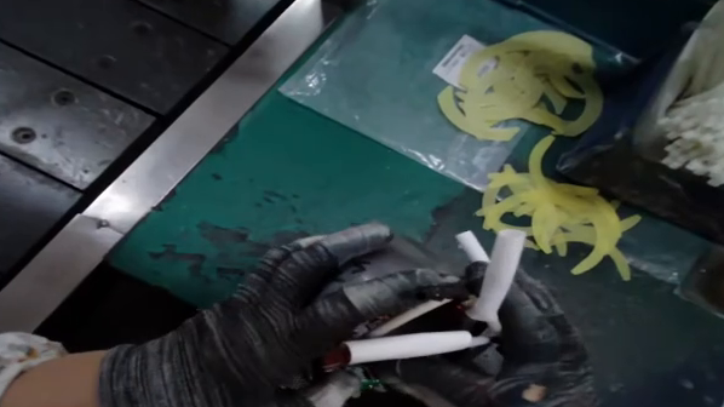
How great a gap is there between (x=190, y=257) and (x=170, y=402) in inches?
6.41

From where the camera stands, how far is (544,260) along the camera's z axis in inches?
13.37

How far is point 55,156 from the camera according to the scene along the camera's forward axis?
0.954 ft

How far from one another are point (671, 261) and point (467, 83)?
0.883ft

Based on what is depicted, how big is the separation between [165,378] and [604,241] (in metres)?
0.368

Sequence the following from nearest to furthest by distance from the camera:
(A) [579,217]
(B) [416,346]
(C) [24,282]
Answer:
(B) [416,346] → (C) [24,282] → (A) [579,217]

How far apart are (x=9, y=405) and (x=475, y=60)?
46.6cm

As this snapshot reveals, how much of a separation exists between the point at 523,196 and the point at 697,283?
0.186m

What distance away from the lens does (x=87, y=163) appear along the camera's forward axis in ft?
0.960

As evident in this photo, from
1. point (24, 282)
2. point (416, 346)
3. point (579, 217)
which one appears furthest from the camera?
point (579, 217)

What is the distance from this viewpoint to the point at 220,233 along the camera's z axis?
0.288 m

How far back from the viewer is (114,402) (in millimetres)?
127

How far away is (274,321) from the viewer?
0.158 meters

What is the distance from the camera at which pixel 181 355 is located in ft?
0.484

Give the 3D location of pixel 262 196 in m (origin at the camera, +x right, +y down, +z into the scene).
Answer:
(-0.080, -0.007, 0.309)

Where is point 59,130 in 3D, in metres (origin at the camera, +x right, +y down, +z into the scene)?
(-0.240, -0.077, 0.301)

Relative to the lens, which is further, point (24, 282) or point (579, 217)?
point (579, 217)

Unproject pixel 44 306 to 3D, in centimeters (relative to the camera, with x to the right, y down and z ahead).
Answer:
(-23.6, 9.7, 23.7)

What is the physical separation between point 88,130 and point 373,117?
0.230 m

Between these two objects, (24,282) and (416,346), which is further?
(24,282)

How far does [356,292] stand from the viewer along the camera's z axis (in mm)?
151

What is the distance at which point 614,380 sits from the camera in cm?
30.5
